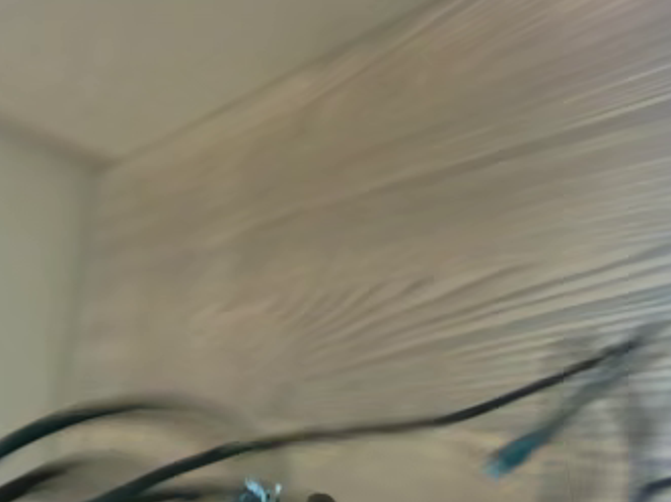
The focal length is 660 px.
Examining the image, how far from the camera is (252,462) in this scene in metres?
0.62

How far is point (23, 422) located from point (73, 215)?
325mm

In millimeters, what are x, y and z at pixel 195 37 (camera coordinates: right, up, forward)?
(-146, 222, 688)

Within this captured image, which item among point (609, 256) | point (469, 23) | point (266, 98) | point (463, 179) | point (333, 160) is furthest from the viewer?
point (266, 98)

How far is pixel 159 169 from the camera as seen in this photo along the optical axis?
901mm

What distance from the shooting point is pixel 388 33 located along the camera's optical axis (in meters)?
0.64

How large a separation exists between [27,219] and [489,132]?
28.91 inches

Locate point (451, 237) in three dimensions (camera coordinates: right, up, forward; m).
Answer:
(0.090, 0.010, 0.526)

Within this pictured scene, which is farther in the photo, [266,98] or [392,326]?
[266,98]

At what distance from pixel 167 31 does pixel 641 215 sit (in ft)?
1.62

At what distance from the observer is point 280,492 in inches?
22.98

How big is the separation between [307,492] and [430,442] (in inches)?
5.43

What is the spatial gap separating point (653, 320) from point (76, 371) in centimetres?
78.6

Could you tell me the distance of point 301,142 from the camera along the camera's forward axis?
0.69 metres

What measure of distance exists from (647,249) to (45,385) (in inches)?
33.11

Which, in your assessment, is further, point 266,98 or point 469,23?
point 266,98

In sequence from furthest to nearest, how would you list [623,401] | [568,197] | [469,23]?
[469,23] → [568,197] → [623,401]

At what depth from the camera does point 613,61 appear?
1.540 ft

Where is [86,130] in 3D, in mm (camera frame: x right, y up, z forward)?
(-354, 171, 921)

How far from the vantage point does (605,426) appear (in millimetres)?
408

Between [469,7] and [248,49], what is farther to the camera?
[248,49]

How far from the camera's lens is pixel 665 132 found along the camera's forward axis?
16.94 inches

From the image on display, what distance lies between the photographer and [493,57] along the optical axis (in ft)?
1.78
